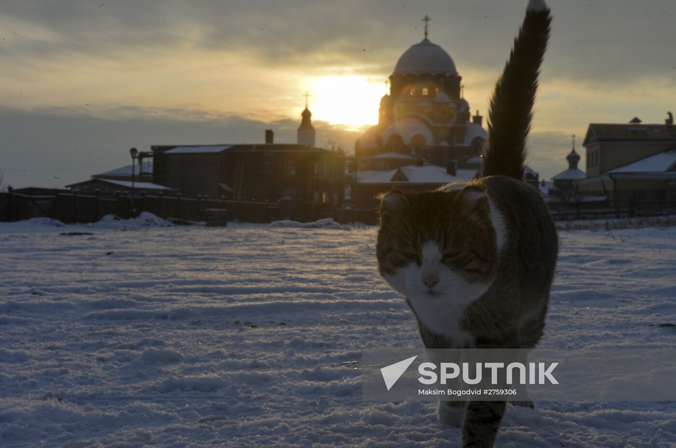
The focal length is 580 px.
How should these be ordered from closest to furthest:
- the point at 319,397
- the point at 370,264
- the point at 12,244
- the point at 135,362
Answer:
the point at 319,397 < the point at 135,362 < the point at 370,264 < the point at 12,244

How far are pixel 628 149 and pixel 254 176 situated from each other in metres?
33.6

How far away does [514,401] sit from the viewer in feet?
10.4

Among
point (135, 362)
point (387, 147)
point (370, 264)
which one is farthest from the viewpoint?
point (387, 147)

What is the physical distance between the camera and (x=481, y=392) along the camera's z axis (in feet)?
8.28

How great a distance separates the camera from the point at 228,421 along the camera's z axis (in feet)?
9.25

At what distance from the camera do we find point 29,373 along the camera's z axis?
341cm

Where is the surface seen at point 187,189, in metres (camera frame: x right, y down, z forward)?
(-13.90, -3.15, 53.31)

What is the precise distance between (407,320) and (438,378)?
6.65 feet

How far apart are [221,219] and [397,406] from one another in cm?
2257

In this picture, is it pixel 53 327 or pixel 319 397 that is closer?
pixel 319 397

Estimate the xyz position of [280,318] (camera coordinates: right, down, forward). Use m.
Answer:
(-0.52, 0.86, 5.20)

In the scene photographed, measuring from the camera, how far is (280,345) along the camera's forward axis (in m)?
4.27

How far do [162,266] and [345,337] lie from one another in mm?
5061

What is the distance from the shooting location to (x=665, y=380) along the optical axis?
133 inches

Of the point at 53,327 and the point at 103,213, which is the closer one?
the point at 53,327

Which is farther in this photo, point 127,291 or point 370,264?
point 370,264

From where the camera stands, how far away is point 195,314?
5250 millimetres

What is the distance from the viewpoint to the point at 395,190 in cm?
263

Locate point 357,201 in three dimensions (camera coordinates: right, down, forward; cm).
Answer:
(213, -250, 6431)

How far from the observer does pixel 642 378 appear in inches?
134

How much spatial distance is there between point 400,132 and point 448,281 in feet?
232

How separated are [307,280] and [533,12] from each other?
454 cm
